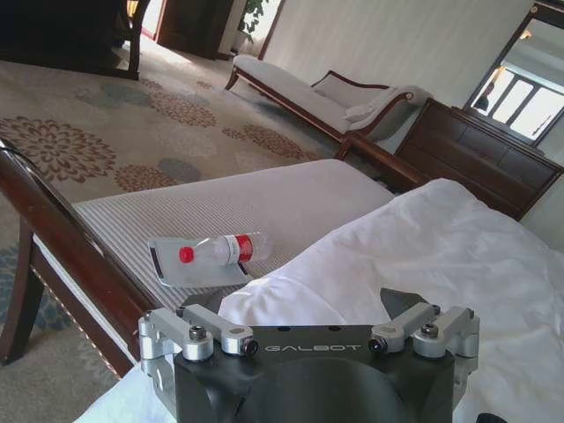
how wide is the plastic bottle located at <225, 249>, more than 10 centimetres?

No

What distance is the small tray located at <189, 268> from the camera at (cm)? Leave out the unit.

68.6

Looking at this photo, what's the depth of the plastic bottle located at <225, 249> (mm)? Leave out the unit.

718

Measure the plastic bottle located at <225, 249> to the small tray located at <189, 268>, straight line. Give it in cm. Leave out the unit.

7.9

